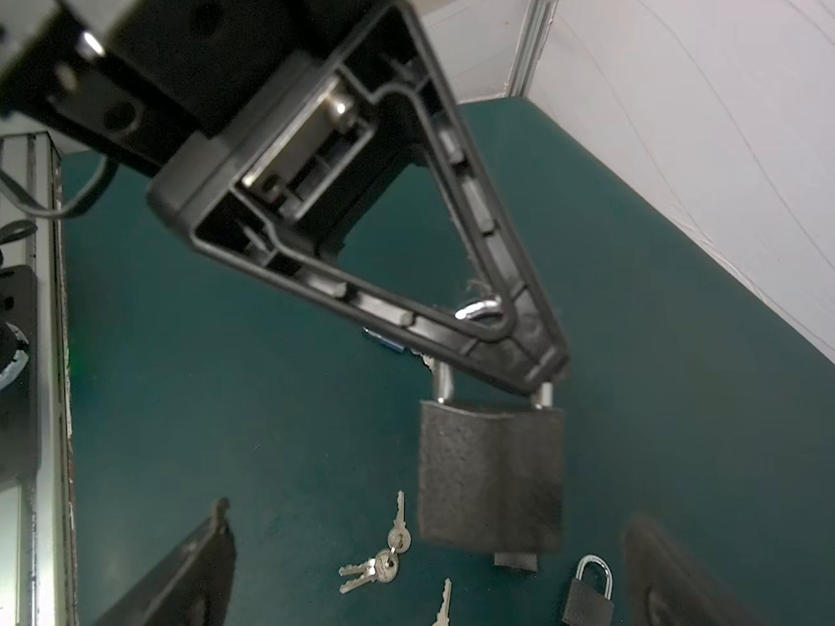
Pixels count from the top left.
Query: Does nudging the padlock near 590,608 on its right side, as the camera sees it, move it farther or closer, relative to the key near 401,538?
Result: closer
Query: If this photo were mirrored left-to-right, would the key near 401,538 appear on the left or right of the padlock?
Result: right
